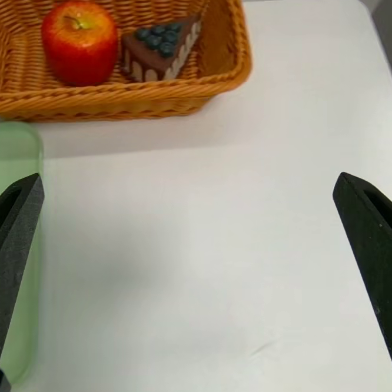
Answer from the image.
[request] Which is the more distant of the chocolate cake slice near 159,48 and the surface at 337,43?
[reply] The surface at 337,43
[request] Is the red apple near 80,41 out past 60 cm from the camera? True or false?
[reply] False
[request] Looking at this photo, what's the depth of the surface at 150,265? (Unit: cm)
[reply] Around 36 cm
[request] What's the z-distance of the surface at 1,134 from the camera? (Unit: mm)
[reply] Around 397 mm
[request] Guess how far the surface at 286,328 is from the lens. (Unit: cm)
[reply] Around 35 cm
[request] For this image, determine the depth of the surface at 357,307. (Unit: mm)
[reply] Around 361 mm
